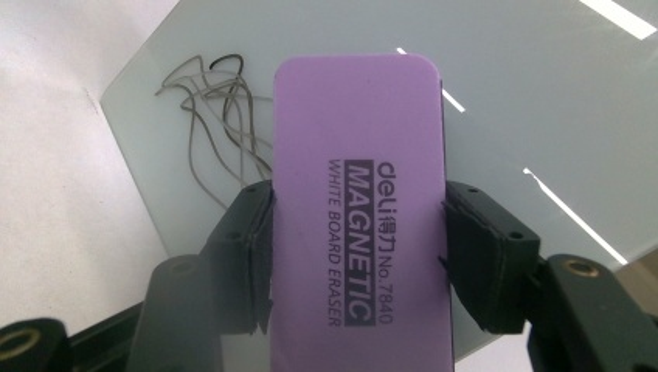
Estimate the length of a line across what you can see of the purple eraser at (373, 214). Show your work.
Physical size ≈ 4.1 cm
Edges: (275, 217), (443, 212)
Apparent size = √((443 - 275)² + (217 - 212)²) = 168 px
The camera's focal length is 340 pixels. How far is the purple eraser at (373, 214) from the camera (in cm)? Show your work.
Depth = focal length × physical size / apparent size = 340 × 4.1 / 168 = 8.3 cm
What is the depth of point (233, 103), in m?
0.161
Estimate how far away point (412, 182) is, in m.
0.083
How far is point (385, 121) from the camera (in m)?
0.086
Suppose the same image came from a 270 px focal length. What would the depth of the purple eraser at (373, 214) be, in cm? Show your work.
Depth = focal length × physical size / apparent size = 270 × 4.1 / 168 = 6.6 cm
